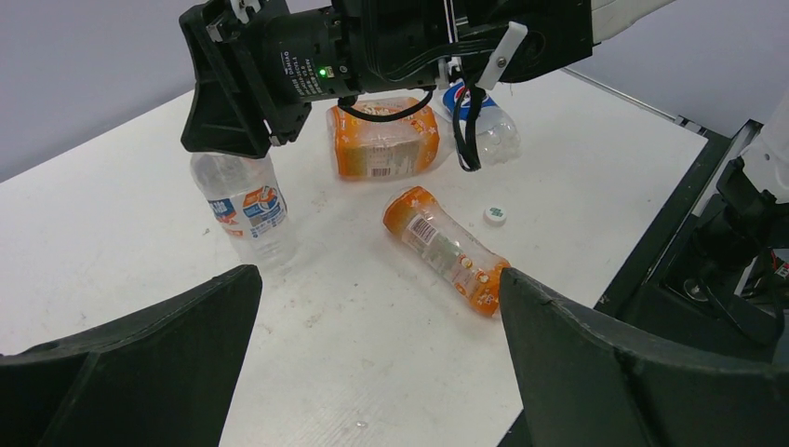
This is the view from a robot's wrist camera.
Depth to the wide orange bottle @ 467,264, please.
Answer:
0.436m
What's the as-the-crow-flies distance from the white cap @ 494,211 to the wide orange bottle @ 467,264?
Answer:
0.134m
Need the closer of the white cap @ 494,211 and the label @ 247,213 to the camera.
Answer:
the label
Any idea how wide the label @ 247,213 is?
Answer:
0.065m
